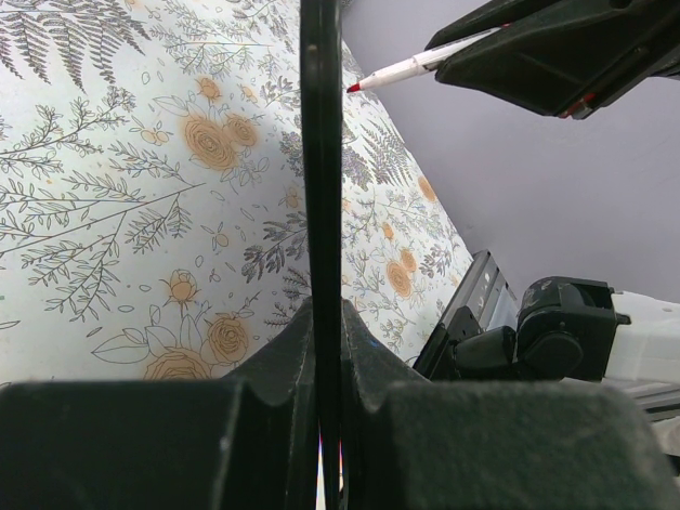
In camera coordinates, point (83,266) has a depth of 19.5 cm.
Of point (133,200) and point (316,277), nearest the camera position is point (316,277).
The distance from the camera to point (172,94) comes out to 28.9 cm.
